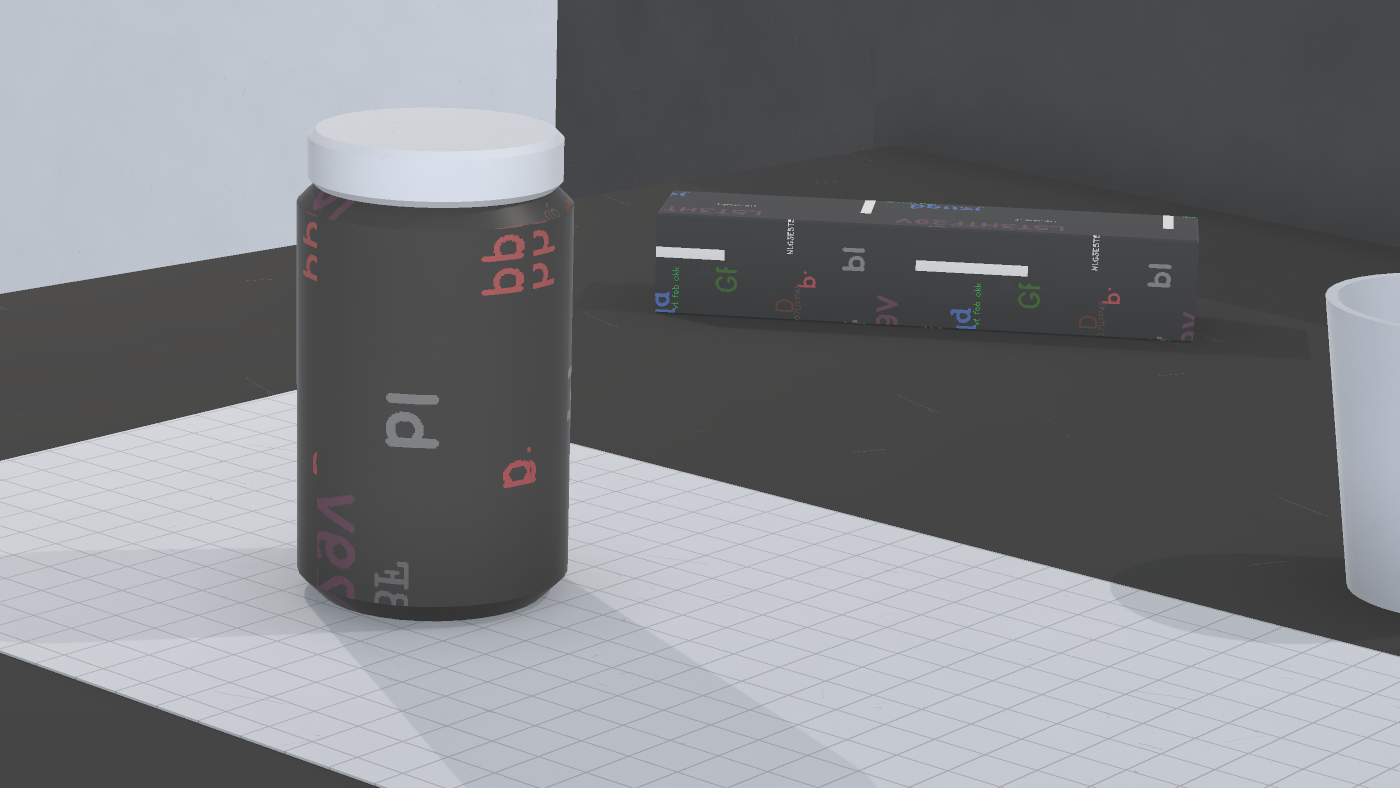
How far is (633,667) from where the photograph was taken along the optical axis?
923 millimetres

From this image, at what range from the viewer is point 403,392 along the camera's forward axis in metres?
0.933

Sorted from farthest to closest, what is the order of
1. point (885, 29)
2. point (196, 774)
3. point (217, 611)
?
1. point (885, 29)
2. point (217, 611)
3. point (196, 774)

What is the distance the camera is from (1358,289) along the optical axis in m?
1.011

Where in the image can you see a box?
(927, 265)

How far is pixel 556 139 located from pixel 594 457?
0.192 metres

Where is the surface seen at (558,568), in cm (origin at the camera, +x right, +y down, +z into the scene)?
(-3.9, 4.8, 97.1)

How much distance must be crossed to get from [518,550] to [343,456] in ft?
0.176

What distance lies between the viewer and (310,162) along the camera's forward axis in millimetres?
944

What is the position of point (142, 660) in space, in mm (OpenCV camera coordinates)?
(-144, 69, 918)

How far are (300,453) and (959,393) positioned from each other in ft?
1.040

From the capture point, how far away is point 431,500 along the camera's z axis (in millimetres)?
940

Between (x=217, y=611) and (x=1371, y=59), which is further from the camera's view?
(x=1371, y=59)

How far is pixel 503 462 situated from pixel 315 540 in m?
0.058

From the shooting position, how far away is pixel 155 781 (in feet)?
2.742

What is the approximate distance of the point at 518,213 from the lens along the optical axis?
93.3 cm

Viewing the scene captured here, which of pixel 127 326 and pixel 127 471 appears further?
pixel 127 326

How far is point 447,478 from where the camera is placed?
3.081 feet
